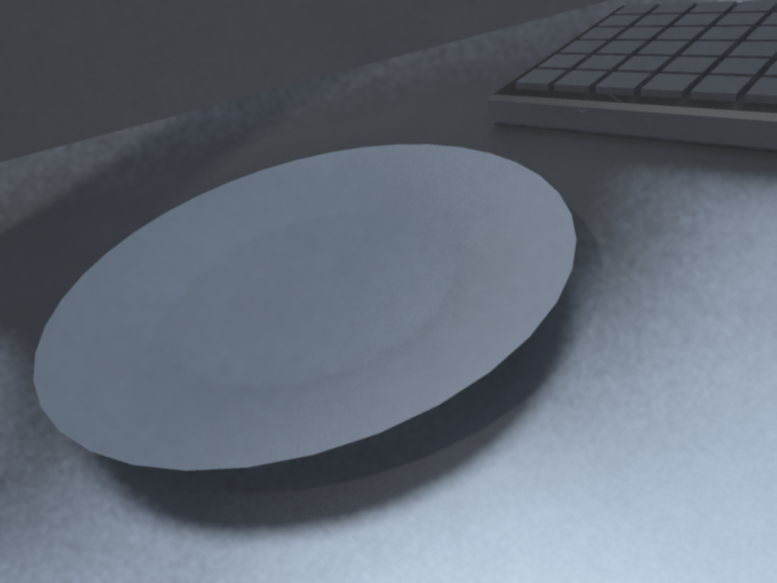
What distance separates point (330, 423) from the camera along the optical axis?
0.16m

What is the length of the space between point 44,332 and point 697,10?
0.32 m

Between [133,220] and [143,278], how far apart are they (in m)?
0.08

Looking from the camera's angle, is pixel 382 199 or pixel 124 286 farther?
pixel 382 199

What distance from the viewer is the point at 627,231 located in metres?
0.22

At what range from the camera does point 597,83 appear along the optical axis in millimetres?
284

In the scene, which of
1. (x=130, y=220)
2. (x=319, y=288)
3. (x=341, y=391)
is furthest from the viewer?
(x=130, y=220)

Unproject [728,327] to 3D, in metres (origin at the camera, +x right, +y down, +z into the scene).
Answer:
(0.086, 0.009, 0.172)

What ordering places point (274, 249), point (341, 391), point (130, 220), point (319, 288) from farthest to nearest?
point (130, 220)
point (274, 249)
point (319, 288)
point (341, 391)

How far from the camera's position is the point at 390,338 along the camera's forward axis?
19.1 centimetres

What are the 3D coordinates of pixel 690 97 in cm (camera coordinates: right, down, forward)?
(11.3, -7.3, 25.6)

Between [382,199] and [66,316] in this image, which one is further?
[382,199]

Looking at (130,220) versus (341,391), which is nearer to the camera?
(341,391)

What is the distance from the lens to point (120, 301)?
228mm

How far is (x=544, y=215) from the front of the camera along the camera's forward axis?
21.0 cm

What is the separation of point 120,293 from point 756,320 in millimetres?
194

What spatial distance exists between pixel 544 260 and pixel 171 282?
0.13 metres

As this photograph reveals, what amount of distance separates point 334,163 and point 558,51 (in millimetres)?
133

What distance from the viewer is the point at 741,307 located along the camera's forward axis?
0.581 feet

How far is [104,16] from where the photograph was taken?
0.54m

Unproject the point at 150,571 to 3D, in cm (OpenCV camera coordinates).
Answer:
(-5.2, 6.1, 14.9)

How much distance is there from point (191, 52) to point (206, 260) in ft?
1.24

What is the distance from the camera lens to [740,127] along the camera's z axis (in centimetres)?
23.9
